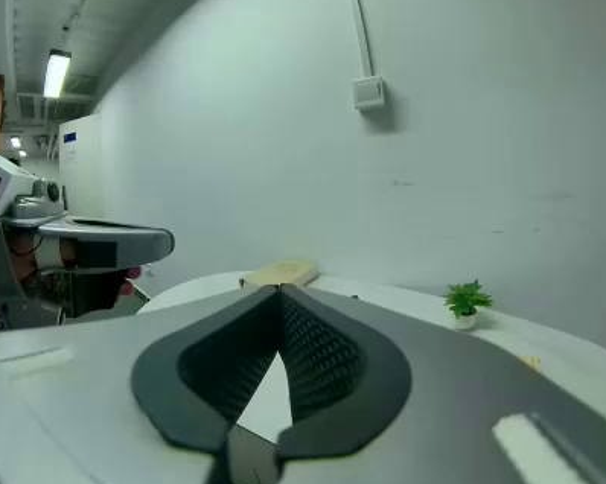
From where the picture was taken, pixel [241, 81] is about 75.9 cm away.
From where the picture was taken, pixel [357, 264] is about 75.9 cm away.
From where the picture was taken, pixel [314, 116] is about 66.9 cm away.
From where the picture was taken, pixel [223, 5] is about 67.3 cm away.
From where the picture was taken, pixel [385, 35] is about 47.8 cm away.
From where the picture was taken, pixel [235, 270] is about 107.2 cm away.
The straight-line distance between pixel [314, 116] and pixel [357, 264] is 50.3 cm.
